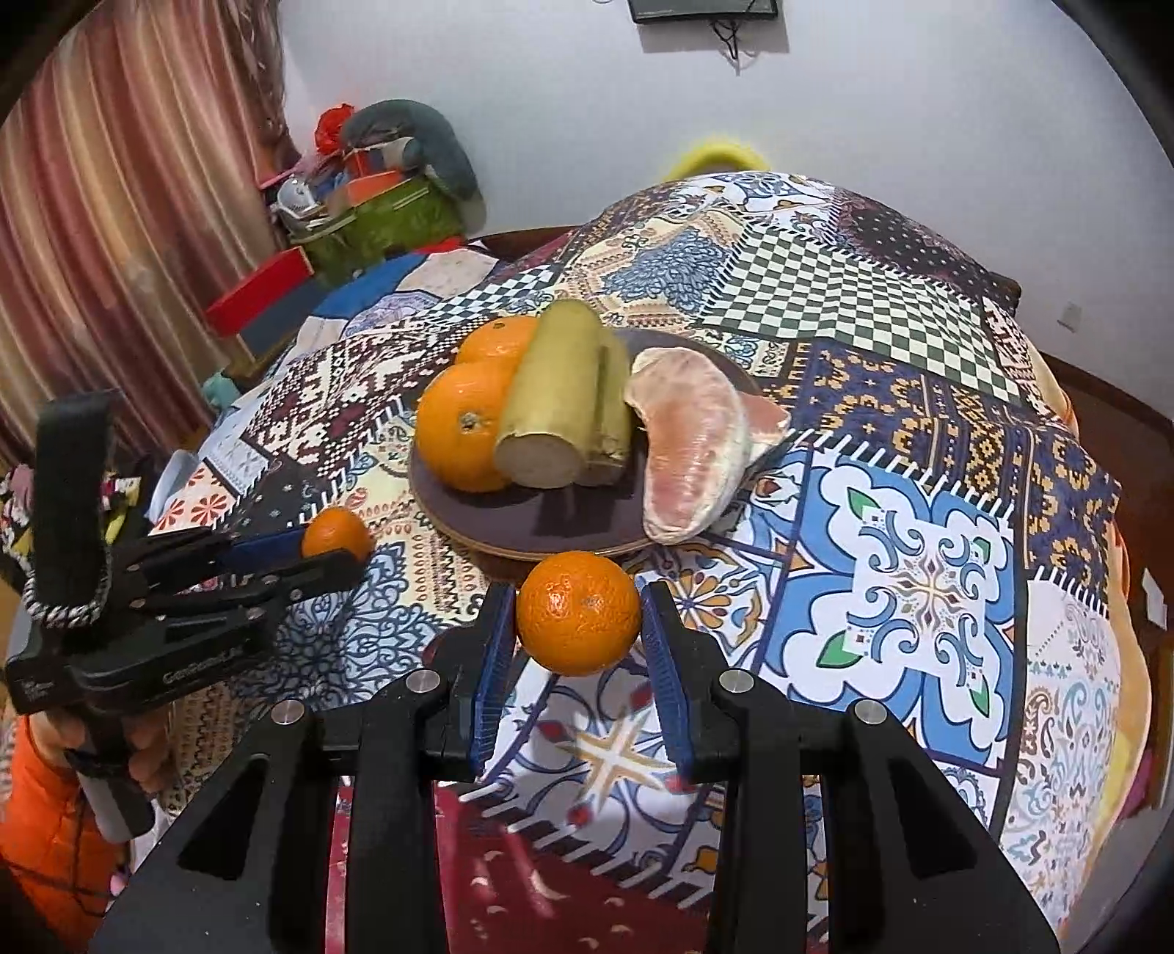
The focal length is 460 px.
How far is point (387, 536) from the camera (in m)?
0.221
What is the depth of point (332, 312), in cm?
85.3
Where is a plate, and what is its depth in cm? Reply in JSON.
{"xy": [514, 525], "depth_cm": 20.7}
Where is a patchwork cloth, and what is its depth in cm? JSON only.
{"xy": [918, 573], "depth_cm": 14.9}
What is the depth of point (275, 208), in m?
1.283
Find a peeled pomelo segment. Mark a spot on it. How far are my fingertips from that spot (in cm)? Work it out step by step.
Where the fingertips would meet: at (577, 612), depth ≈ 12.9 cm
Peeled pomelo segment: at (694, 448), depth ≈ 17.3 cm
Ahead = object depth - fingertip depth = 17.3 - 12.9 = 4.4 cm
Right of the fingertips ≈ 4.6 cm
Down from the fingertips ≈ -5.2 cm
Straight-line distance = √(ahead² + right² + down²) = √(4.4² + 4.6² + (-5.2)²) = 8.2 cm
